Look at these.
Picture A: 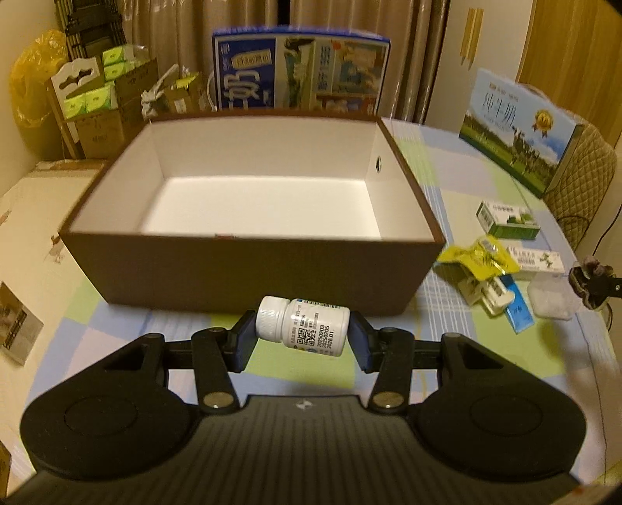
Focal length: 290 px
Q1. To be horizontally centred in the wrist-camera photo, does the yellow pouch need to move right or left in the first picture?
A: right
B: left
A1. B

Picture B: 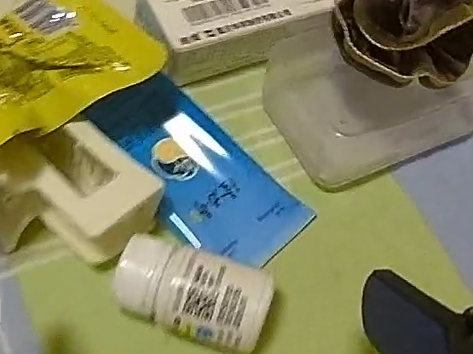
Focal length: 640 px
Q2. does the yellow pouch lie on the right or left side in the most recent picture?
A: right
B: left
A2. B

